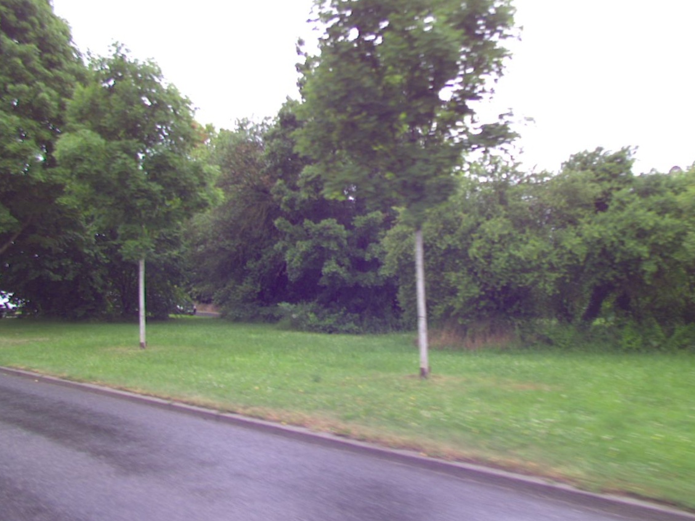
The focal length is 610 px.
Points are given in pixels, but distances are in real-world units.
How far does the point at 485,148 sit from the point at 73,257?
22720 mm

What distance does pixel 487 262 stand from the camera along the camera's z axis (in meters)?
15.8

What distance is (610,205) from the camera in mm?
16128

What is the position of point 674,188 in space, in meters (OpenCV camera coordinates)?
(8.47, -1.81, 15.75)

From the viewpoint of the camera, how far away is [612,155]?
17.9m

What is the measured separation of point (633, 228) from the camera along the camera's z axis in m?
15.1

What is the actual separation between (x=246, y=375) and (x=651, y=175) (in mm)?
12215

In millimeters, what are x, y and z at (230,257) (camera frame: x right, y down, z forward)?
(-5369, -107, 28316)

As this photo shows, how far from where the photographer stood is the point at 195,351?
15.4 m

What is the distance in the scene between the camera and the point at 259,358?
44.7 ft

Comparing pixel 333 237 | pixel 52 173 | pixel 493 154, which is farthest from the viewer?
pixel 333 237

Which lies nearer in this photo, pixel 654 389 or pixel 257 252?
pixel 654 389

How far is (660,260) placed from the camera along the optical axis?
14.6 metres

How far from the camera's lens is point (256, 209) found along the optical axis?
99.7 ft

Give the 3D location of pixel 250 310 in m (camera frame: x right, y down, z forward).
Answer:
(-4.70, 2.38, 29.94)

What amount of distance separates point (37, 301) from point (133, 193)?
17328 mm

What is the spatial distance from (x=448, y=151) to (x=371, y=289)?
15790mm

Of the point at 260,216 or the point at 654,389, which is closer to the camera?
the point at 654,389

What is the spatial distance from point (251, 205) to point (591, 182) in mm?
16063

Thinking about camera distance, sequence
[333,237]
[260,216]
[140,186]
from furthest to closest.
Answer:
[260,216] > [333,237] > [140,186]

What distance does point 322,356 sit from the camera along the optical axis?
14150 mm

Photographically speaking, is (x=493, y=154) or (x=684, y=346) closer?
(x=493, y=154)

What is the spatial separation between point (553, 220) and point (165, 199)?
991 centimetres
